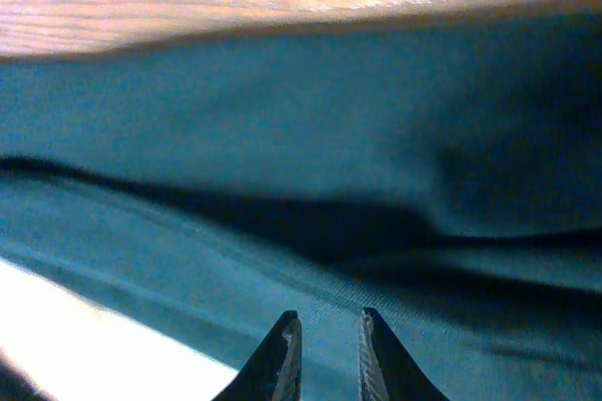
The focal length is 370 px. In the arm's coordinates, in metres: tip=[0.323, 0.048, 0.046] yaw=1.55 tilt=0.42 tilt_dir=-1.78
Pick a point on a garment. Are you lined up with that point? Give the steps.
Garment: at (431, 174)
Where the gripper would land: (386, 249)
Gap right in the image ≈ 0.014 m
Gap up in the image ≈ 0.033 m
Image right, in the arm's axes = (cos(yaw), sin(yaw)) = (cos(1.55), sin(1.55)) = (0.021, 1.000)
Image up, in the arm's axes = (-sin(yaw), cos(yaw)) = (-1.000, 0.021)
Move = gap right × image right + gap up × image up = 0.014 × (0.021, 1.000) + 0.033 × (-1.000, 0.021) = (-0.033, 0.015) m
New position = tip + move = (0.323, 0.048) + (-0.033, 0.015) = (0.290, 0.063) m
Length of the move = √((-0.033)² + 0.015²) = 0.036 m
Lined up (within 0.02 m)? 0.036 ≥ 0.02, so no
